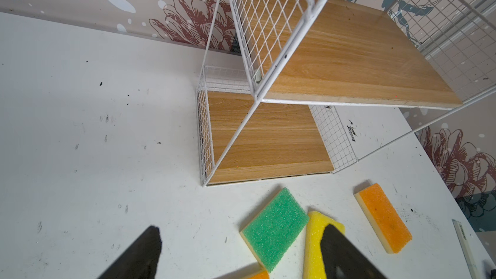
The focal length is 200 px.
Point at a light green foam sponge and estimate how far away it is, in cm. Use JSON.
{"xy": [269, 234], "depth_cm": 33.0}
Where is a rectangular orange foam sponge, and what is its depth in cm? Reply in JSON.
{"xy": [393, 234], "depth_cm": 41.2}
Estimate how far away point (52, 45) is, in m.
0.394
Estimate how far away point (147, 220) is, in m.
0.301
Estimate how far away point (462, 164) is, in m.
0.598
